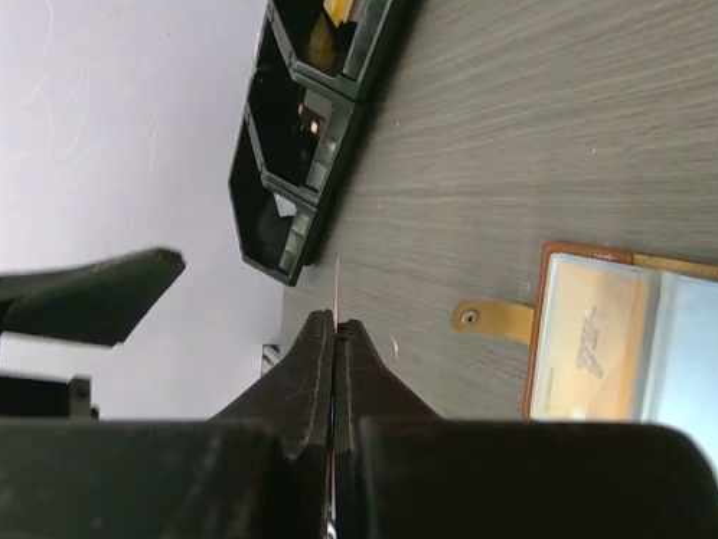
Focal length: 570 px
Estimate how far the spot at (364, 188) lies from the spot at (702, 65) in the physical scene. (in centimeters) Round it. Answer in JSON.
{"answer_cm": 33}

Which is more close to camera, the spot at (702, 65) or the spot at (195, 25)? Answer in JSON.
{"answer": "spot at (702, 65)"}

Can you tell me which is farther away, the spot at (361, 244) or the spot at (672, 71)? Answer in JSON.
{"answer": "spot at (361, 244)"}

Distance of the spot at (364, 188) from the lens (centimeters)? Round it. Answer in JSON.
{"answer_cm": 53}

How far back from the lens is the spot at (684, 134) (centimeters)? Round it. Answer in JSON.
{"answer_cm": 24}

